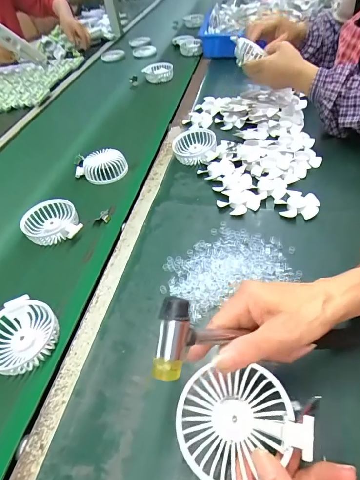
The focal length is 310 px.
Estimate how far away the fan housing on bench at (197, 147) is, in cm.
63.8
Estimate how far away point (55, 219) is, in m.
0.514
